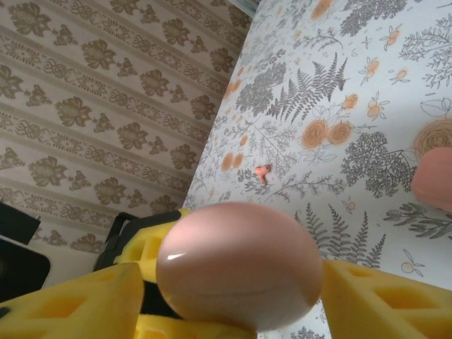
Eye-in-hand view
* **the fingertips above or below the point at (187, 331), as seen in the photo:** above
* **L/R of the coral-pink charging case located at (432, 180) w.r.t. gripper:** right
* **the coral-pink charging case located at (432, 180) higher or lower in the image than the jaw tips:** higher
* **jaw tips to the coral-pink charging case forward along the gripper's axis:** 4.1 inches
